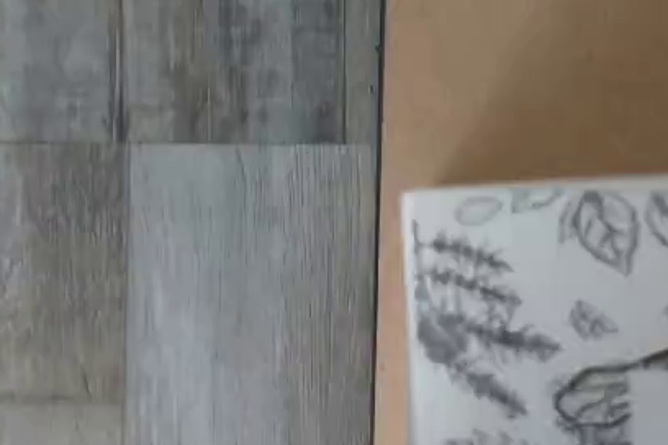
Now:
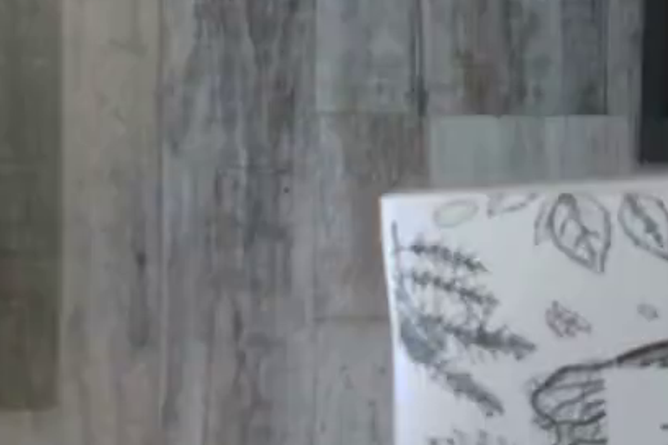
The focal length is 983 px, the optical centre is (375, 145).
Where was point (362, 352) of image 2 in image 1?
[41, 440]
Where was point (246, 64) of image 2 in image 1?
out of view
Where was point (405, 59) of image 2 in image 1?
[102, 75]
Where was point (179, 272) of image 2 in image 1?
out of view
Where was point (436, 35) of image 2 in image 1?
[140, 46]
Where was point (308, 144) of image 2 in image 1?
out of view
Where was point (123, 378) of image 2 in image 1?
out of view
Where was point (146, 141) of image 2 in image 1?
out of view
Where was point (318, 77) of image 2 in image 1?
out of view
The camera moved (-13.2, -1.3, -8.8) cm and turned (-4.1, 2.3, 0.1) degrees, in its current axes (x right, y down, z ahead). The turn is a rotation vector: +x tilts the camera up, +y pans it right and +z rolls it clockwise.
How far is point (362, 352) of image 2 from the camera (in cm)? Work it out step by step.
Same point in image 1: (41, 440)
Lens distortion: small
Corrected for the turn = (41, 440) rotated by (4.1, -2.3, -0.1) degrees = (4, 369)
Disparity in x = 4 − 362 = -358 px
Pixels from centre = 4 − 375 = -371 px
Depth = (focal length × move right − pixels from centre × move ahead) / disparity = (983 × (-13.2) − (-371) × (-8.8)) / (-358) = (-12975.6 − 3264.8) / (-358) = -16240.4 / (-358) = 45.4 cm
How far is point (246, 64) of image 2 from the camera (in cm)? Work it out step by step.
Same point in image 1: out of view, so can't triangulate
Depth ≈ 45.7 cm
